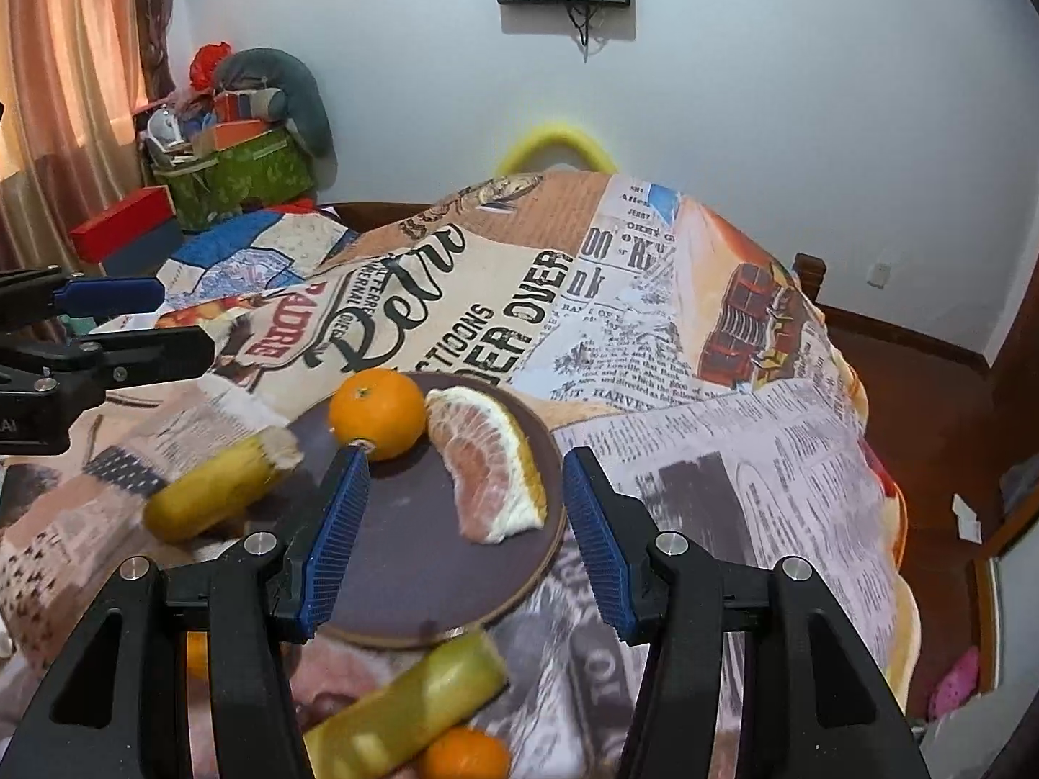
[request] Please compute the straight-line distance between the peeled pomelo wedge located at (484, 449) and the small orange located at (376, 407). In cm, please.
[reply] 6.9 cm
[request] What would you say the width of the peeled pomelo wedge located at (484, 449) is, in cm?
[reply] 5.1 cm
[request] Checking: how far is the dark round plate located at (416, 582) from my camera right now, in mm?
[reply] 215 mm
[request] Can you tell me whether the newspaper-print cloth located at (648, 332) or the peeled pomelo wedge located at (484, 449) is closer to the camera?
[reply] the peeled pomelo wedge
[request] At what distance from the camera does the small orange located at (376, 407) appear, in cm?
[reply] 26.3 cm
